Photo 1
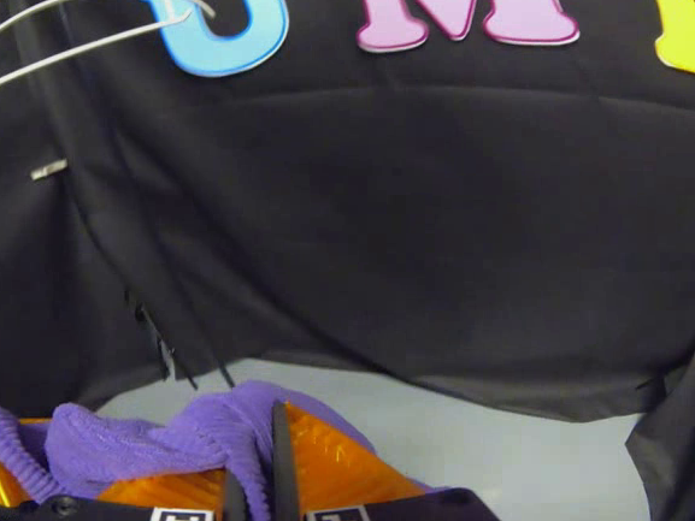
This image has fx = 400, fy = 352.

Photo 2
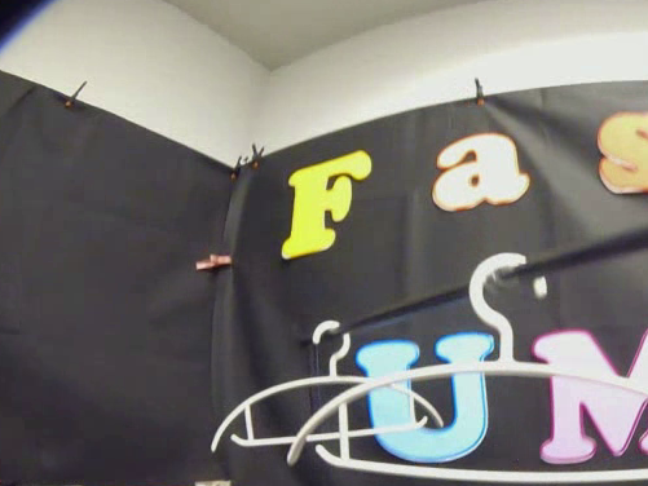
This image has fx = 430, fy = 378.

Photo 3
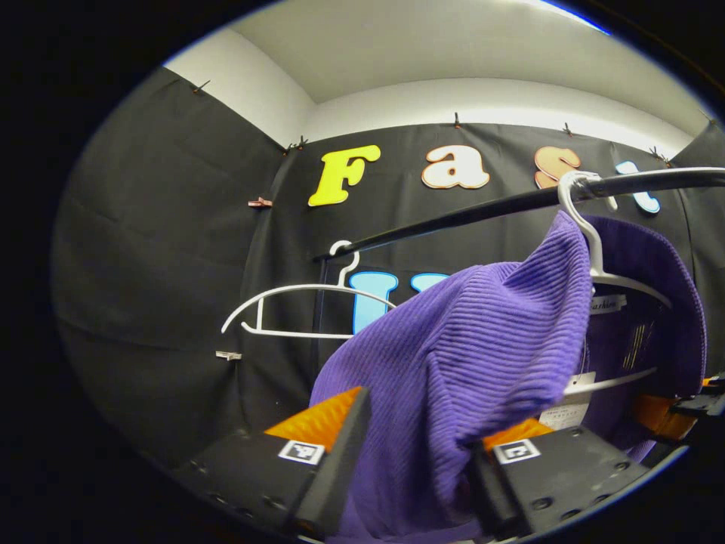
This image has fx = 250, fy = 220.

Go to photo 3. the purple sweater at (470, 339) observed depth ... 89 millimetres
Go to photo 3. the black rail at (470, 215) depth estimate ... 202 millimetres
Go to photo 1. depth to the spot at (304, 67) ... 552 millimetres
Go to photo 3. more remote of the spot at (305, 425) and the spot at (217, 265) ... The spot at (217, 265)
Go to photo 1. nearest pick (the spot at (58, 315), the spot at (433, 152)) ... The spot at (433, 152)
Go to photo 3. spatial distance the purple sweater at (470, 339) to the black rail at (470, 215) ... 156 millimetres
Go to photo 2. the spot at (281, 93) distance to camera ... 2015 millimetres
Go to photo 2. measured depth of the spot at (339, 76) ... 1823 millimetres
